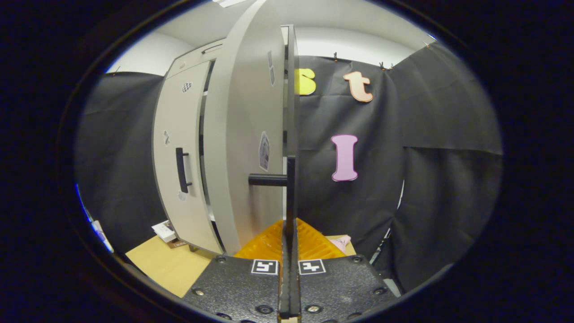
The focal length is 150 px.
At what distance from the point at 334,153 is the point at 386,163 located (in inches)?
6.64

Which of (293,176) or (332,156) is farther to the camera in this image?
(332,156)

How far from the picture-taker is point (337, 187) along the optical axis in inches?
14.90

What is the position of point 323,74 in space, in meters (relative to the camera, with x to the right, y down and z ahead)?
(0.105, -0.304, 0.335)

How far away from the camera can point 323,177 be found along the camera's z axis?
0.378m

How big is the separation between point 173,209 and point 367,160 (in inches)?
18.66

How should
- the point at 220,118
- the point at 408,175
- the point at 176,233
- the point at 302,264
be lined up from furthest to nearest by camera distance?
the point at 408,175, the point at 176,233, the point at 220,118, the point at 302,264

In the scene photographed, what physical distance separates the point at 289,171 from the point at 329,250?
2.63 inches

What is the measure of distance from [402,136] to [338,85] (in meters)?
0.263

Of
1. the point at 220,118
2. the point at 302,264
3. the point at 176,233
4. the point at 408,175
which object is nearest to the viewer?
the point at 302,264

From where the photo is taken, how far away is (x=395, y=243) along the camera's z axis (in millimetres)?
333

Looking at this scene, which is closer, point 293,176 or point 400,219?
point 293,176

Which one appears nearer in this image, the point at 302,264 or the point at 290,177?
the point at 302,264

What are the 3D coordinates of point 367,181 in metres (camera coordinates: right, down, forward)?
(0.229, 0.052, 0.366)

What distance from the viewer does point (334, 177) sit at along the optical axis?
1.225 ft

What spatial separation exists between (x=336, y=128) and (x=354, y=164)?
0.403ft

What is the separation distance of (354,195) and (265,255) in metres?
0.368

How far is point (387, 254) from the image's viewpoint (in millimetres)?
350

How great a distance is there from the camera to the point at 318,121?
1.180 feet

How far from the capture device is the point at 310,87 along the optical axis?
0.344 meters

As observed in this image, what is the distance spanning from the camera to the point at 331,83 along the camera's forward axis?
337 millimetres

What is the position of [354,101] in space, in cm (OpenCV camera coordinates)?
(18.6, -20.3, 33.7)

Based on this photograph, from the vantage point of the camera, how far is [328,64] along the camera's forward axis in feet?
1.068
